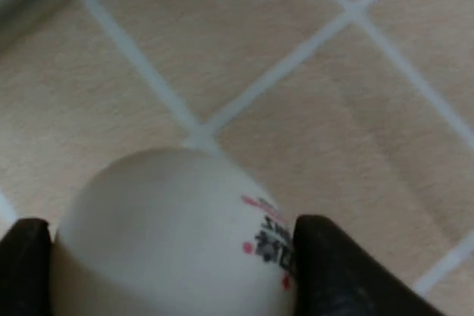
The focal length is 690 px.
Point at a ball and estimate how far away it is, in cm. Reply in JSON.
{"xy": [172, 270], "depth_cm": 9.4}
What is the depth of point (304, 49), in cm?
13.5
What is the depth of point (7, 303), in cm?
8.9
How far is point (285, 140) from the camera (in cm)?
13.2
